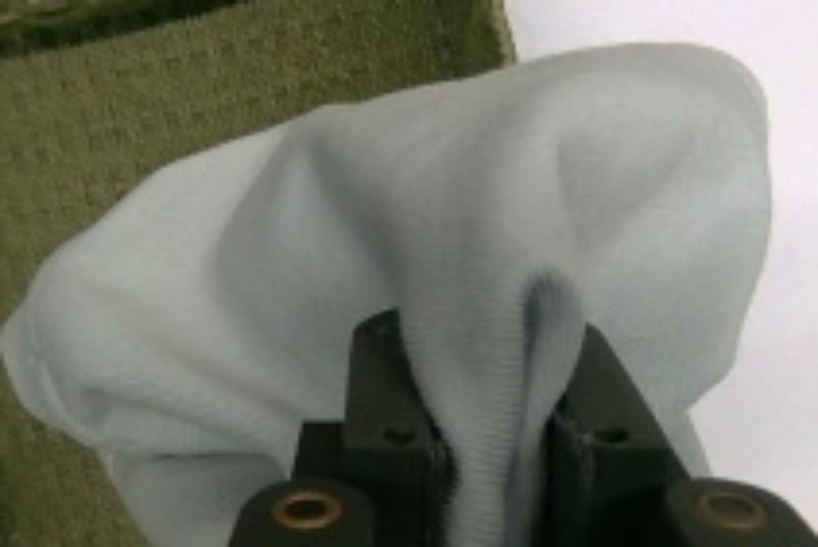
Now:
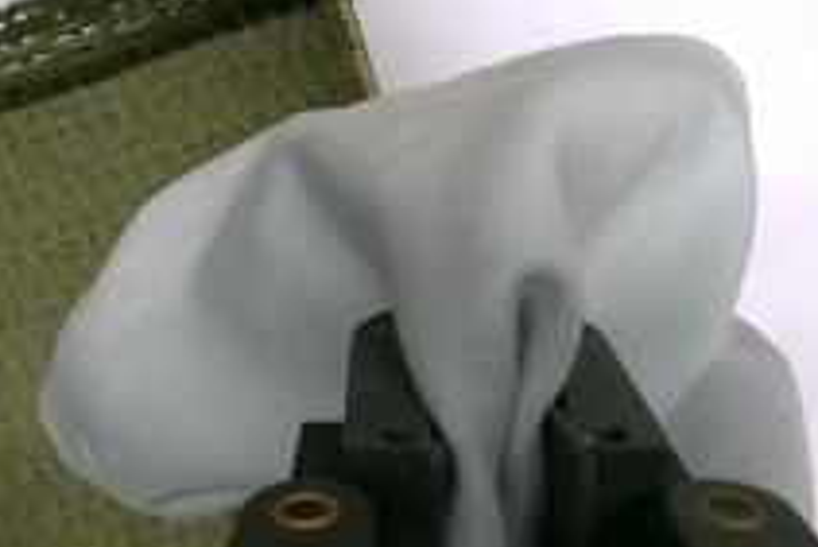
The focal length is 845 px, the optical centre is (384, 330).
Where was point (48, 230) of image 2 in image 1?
[124, 171]
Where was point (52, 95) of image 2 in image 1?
[139, 27]
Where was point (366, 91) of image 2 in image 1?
[500, 44]
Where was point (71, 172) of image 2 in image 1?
[154, 111]
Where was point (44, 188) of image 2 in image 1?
[124, 126]
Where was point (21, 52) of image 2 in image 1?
out of view
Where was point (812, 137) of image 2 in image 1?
out of view
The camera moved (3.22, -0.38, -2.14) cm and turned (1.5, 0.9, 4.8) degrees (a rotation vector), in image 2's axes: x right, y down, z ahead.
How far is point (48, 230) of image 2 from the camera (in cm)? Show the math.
In image 1: (124, 171)
Lens distortion: small
Without the rotation = (124, 171) rotated by (-1.5, -0.9, -4.8) degrees = (99, 216)
Parallax in x = 99 − 48 = 51 px
Pixels from centre = 99 − 384 = -285 px
Depth = (focal length × move right − pixels from centre × move ahead) ÷ parallax = (845 × 3.22 − (-285) × (-2.14)) ÷ 51 = (2720.9 − 609.9) ÷ 51 = 2111 ÷ 51 = 41.4 cm
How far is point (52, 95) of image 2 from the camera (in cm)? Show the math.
In image 1: (139, 27)
Lens distortion: small
Without the rotation = (139, 27) rotated by (-1.5, -0.9, -4.8) degrees = (103, 72)
Parallax in x = 103 − 52 = 51 px
Pixels from centre = 103 − 384 = -281 px
Depth = (focal length × move right − pixels from centre × move ahead) ÷ parallax = (845 × 3.22 − (-281) × (-2.14)) ÷ 51 = (2720.9 − 601.34) ÷ 51 = 2119.56 ÷ 51 = 41.6 cm
